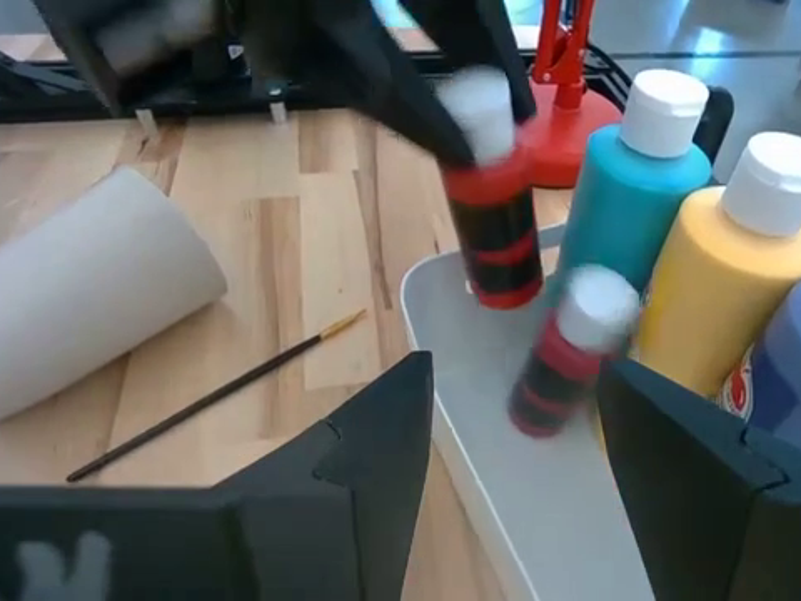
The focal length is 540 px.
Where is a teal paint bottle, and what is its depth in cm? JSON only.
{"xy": [648, 166], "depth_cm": 20.7}
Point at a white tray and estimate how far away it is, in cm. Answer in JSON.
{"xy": [536, 484], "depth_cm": 26.0}
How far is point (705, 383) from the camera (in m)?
0.214
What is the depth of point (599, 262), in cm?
23.6
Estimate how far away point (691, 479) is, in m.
0.071
